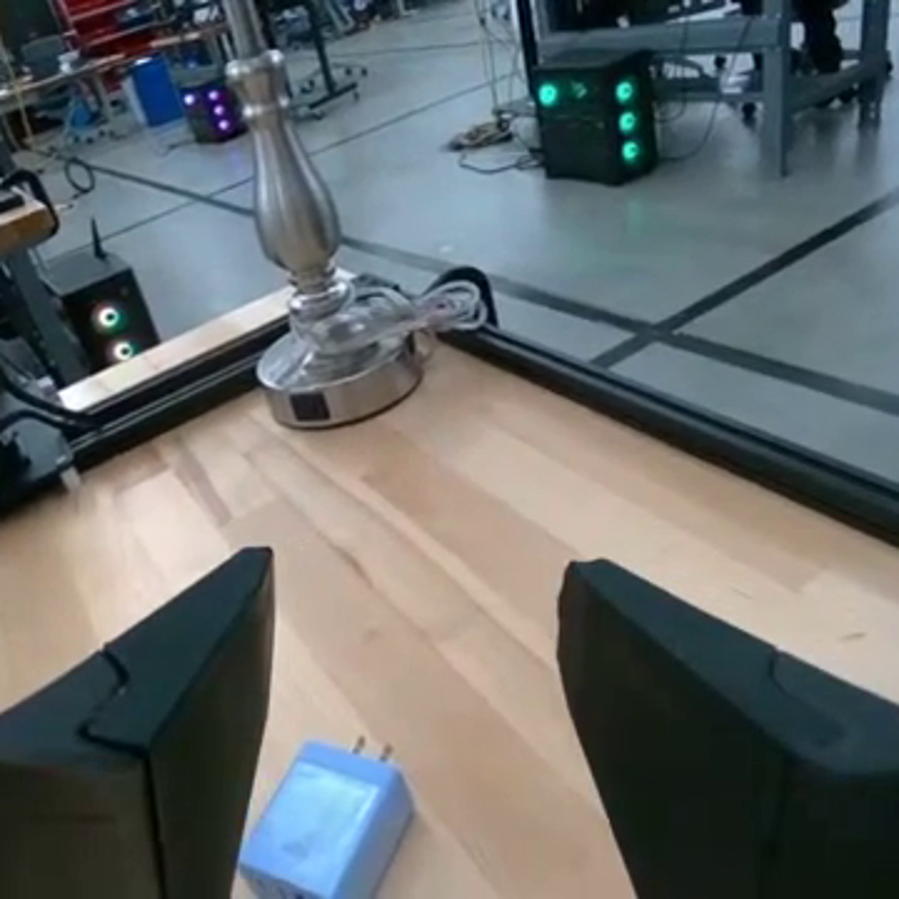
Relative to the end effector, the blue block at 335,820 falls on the left.
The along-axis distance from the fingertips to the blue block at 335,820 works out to 13.3 cm.
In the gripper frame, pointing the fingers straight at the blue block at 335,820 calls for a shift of 1.5 cm left and 17.8 cm down.
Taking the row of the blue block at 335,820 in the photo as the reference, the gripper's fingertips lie above it.
